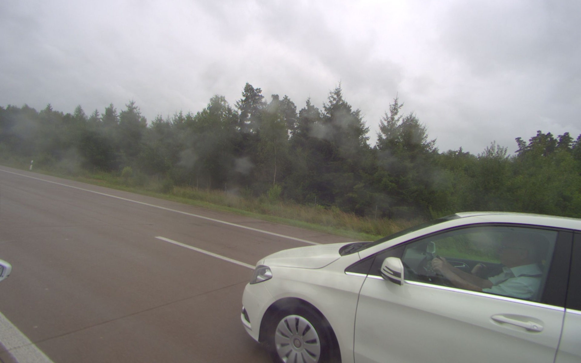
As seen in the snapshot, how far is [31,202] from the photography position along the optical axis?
9.58 m

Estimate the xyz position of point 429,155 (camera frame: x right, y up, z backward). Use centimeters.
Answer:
(1180, 282, -2560)

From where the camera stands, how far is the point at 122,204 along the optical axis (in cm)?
1233

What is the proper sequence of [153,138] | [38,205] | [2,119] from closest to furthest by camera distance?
[38,205]
[2,119]
[153,138]

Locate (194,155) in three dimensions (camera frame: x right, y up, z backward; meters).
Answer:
(-10.66, 3.54, -32.69)

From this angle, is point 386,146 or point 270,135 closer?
point 386,146

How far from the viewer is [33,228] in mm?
6270

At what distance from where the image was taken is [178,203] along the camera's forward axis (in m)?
16.3

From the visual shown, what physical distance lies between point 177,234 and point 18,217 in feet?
12.0

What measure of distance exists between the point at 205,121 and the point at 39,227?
28182 mm

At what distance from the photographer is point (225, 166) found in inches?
1276

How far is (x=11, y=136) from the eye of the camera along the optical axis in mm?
28536

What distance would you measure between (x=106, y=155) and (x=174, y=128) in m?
12.2

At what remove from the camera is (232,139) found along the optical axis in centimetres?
3570

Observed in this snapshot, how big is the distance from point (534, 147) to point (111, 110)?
191 ft

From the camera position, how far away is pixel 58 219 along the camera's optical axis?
25.1 feet

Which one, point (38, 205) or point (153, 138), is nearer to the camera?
point (38, 205)

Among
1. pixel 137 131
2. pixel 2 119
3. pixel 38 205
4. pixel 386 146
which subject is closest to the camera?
pixel 38 205

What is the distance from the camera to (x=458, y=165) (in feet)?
105

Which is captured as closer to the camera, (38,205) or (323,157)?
(38,205)

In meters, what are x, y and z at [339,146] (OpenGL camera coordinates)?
(4.67, 3.98, -28.98)

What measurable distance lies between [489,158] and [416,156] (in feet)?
22.3

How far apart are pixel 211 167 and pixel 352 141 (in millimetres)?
15175
